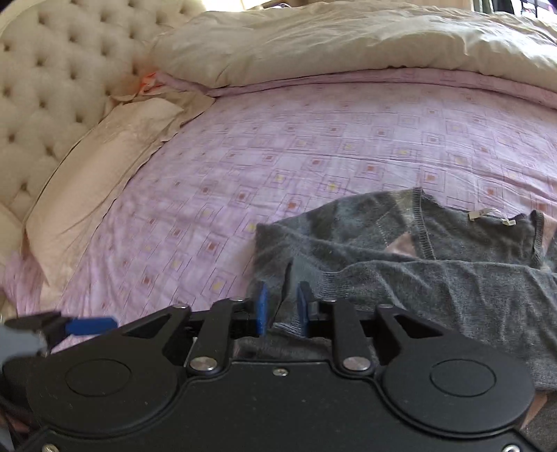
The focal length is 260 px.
[request] Is point (166,27) or the sleeve cuff near (287,278) the nearer one?
[reply] sleeve cuff near (287,278)
[request] depth of the pillow near (104,167)
Use mm. Leave out the unit.
[reply] 535
[request] The sweater near (434,278) from the sleeve cuff near (287,278), distance? Use mm. Leave out the unit.
[reply] 137
